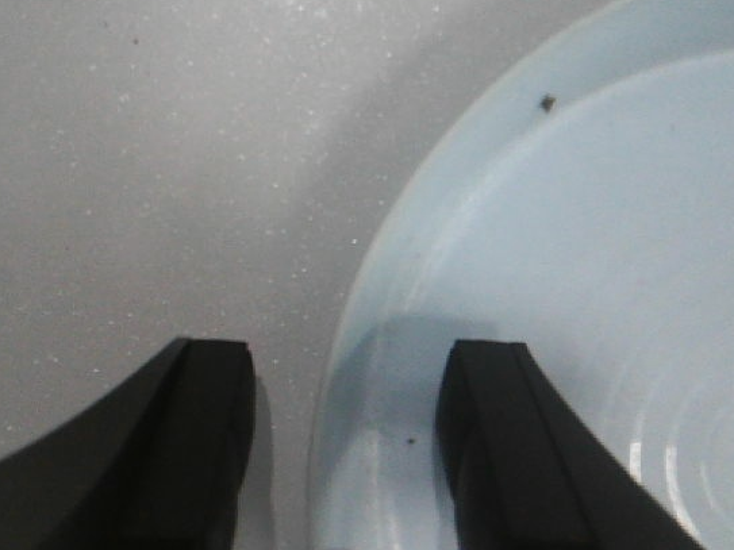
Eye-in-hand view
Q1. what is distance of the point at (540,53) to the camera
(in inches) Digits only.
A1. 4.8

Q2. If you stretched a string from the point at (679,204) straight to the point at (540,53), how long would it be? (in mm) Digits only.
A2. 40

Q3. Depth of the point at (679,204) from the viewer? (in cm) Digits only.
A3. 12.9

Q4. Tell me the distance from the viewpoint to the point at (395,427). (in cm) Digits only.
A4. 12.6

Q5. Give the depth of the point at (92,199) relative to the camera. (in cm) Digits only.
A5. 12.4

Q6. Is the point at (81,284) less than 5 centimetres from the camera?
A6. no

